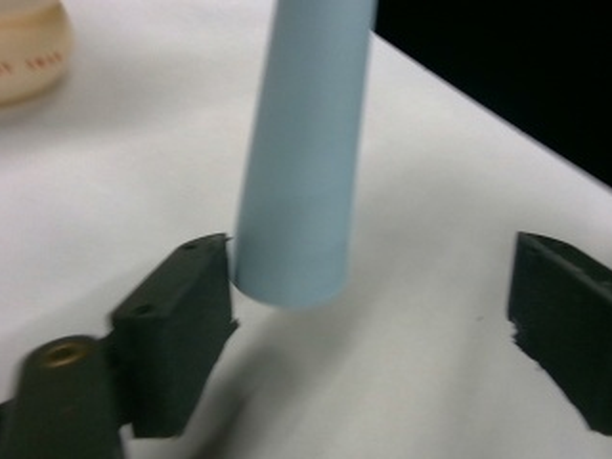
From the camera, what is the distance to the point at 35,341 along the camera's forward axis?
123mm

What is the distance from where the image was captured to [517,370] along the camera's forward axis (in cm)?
18.4

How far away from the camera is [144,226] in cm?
16.4

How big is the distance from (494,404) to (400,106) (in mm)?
245

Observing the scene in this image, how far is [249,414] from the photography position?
5.10 inches

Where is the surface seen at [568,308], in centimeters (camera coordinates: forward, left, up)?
(7.7, -5.1, -1.6)

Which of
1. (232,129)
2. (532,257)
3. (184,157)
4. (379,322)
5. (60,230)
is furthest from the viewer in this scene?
(232,129)

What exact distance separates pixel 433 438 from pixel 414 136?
220 millimetres

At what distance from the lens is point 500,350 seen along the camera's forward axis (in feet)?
0.616

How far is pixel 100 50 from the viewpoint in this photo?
231 millimetres

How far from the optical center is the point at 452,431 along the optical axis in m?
0.151

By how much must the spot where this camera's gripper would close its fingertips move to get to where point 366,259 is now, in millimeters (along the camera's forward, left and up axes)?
(85, -10, -7)

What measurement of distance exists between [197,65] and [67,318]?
7.13 inches

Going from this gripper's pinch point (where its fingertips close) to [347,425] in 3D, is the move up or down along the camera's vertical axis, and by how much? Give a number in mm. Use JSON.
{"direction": "down", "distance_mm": 58}

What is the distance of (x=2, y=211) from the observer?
147 millimetres

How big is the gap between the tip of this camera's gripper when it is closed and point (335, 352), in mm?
59

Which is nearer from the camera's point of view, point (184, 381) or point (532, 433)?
point (184, 381)

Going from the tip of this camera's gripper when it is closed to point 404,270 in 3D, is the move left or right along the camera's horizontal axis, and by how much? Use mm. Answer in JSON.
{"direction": "right", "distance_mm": 30}

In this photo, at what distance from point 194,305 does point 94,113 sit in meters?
0.156

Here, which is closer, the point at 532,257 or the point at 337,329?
the point at 532,257

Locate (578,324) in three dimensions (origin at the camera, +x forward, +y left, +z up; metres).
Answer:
(0.075, -0.052, -0.018)

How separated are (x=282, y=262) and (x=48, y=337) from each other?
7.9 centimetres

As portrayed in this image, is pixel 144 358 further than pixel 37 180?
No

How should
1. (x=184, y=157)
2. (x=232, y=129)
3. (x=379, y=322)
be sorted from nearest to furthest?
(x=379, y=322)
(x=184, y=157)
(x=232, y=129)

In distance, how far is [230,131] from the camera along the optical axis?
226 millimetres

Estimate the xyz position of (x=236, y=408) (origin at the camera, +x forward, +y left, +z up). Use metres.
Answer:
(0.129, 0.021, -0.055)

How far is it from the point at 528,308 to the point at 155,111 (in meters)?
0.192
